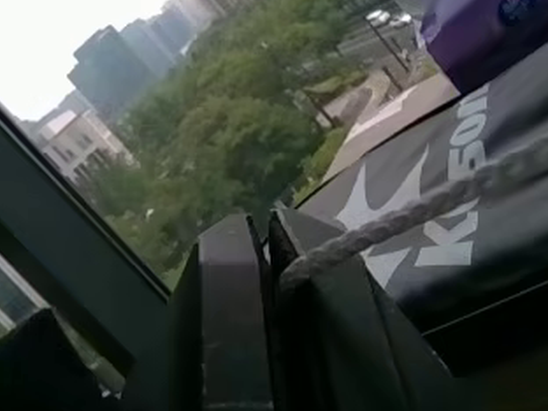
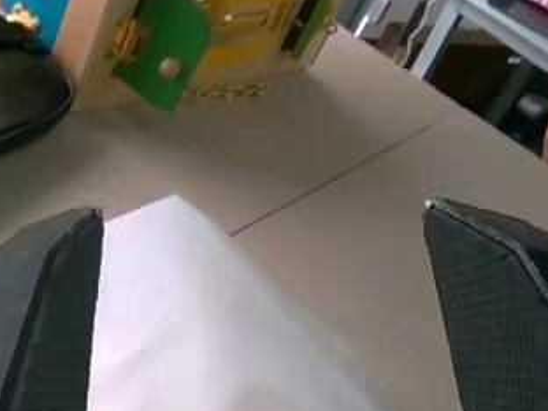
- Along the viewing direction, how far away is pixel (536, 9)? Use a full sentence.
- Along the camera's viewing axis, pixel (536, 9) is 162.8 cm out.
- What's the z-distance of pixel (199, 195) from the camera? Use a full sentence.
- Along the camera's viewing axis, pixel (199, 195) is 41.9 cm out.
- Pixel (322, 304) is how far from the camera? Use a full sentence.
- The depth of pixel (322, 304) is 38.7 cm.
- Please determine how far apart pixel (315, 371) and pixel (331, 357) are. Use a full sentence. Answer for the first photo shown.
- The straight-line distance between pixel (315, 371) and pixel (331, 357) is 0.2 cm.
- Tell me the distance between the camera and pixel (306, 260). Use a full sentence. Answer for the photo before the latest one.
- The image puts pixel (306, 260) at a depth of 7.7 cm.
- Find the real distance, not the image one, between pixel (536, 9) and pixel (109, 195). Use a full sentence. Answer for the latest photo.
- Measured point to point, pixel (536, 9) and pixel (109, 195) are 149.1 cm apart.
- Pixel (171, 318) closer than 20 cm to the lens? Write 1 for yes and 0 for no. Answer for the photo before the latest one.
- 1
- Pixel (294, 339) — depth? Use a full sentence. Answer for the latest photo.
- As far as I can tell, pixel (294, 339) is 35.5 cm from the camera.
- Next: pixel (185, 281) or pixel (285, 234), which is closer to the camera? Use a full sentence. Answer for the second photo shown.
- Looking at pixel (185, 281) and pixel (285, 234), the camera sits closer to pixel (185, 281).
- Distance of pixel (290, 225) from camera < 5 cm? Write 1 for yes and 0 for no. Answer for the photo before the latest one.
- 0
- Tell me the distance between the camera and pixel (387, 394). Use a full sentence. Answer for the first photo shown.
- The distance between the lens and pixel (387, 394) is 6.5 cm.
